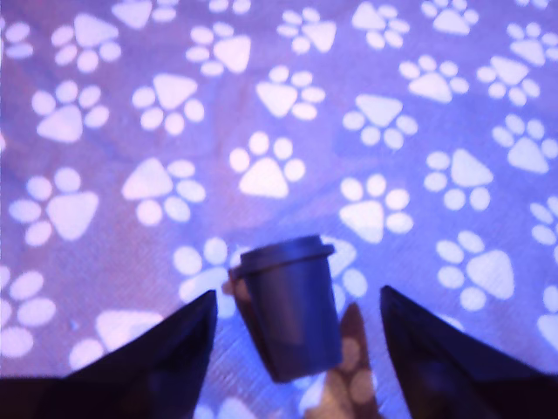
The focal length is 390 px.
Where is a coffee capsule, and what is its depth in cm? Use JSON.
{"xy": [293, 306], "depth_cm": 12.1}
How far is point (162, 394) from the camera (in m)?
0.09
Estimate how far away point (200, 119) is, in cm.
17.6
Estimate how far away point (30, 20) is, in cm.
18.8
